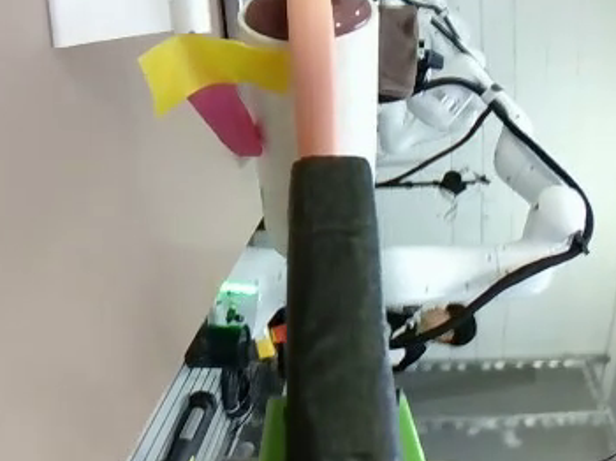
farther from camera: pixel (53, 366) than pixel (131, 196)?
no
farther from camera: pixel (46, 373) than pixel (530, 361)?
no
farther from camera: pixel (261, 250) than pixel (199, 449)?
yes
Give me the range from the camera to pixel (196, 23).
425 millimetres
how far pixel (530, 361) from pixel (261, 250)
3643 millimetres
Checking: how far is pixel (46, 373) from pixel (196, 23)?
260 millimetres
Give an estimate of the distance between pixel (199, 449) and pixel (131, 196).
653 millimetres
